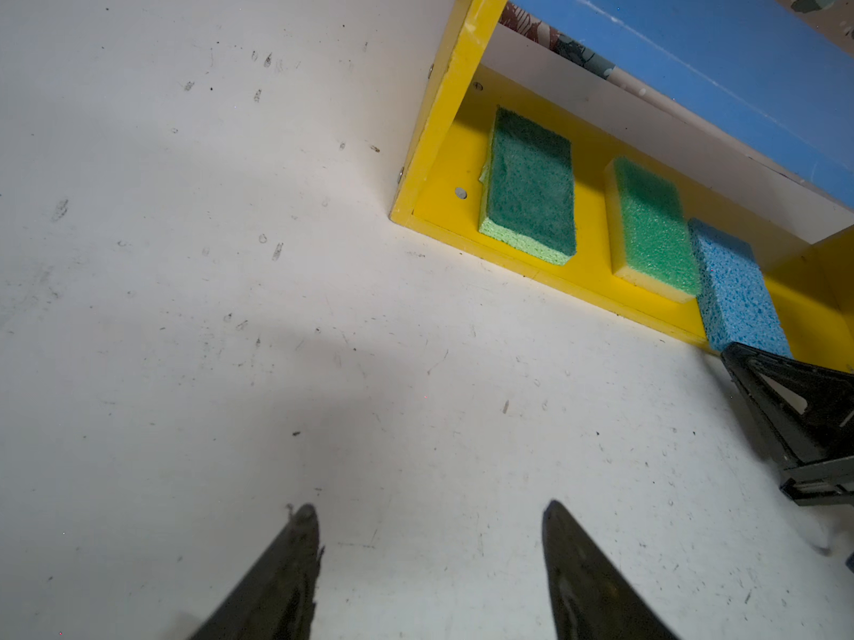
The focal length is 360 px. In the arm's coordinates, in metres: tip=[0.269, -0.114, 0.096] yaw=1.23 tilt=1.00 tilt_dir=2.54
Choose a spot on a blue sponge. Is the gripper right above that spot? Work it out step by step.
Blue sponge: pixel (735, 303)
Going straight down, the gripper lands at: (360, 516)
Offset right in the picture ≈ 0.298 m
Offset up in the picture ≈ 0.147 m
Picture right, in the arm's axes = (cos(yaw), sin(yaw)) = (cos(1.23), sin(1.23)) = (0.334, 0.942)
Picture up, in the arm's axes = (-sin(yaw), cos(yaw)) = (-0.942, 0.334)
Move = offset right × picture right + offset up × picture up = 0.298 × (0.334, 0.942) + 0.147 × (-0.942, 0.334) = (-0.039, 0.330) m
New position = tip + move = (0.269, -0.114) + (-0.039, 0.330) = (0.230, 0.216) m
Distance to move = √((-0.039)² + 0.330²) = 0.332 m
Lined up (within 0.02 m)? 0.332 ≥ 0.02, so no
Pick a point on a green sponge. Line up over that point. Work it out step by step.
Green sponge: pixel (529, 172)
Going straight down, the gripper lands at: (360, 516)
Offset right in the picture ≈ 0.100 m
Offset up in the picture ≈ 0.211 m
Picture right, in the arm's axes = (cos(yaw), sin(yaw)) = (cos(1.23), sin(1.23)) = (0.334, 0.942)
Picture up, in the arm's axes = (-sin(yaw), cos(yaw)) = (-0.942, 0.334)
Move = offset right × picture right + offset up × picture up = 0.100 × (0.334, 0.942) + 0.211 × (-0.942, 0.334) = (-0.165, 0.165) m
New position = tip + move = (0.269, -0.114) + (-0.165, 0.165) = (0.104, 0.051) m
Distance to move = √((-0.165)² + 0.165²) = 0.233 m
Lined up before moving (within 0.02 m)? 0.233 ≥ 0.02, so no
